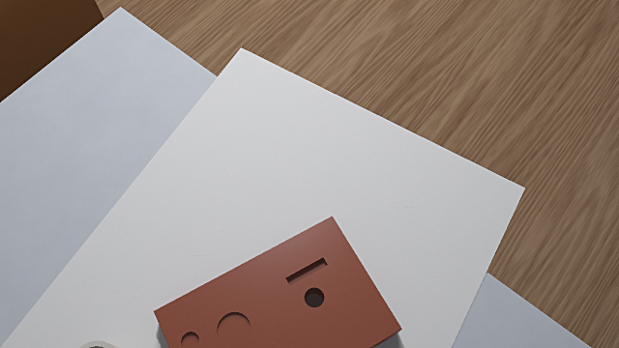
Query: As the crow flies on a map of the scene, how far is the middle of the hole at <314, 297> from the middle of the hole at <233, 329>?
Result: 8 centimetres
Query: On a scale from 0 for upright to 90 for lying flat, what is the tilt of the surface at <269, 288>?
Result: 90°
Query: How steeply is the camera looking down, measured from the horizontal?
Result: 65°
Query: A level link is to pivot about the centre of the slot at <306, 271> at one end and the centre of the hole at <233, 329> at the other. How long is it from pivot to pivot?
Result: 9 centimetres
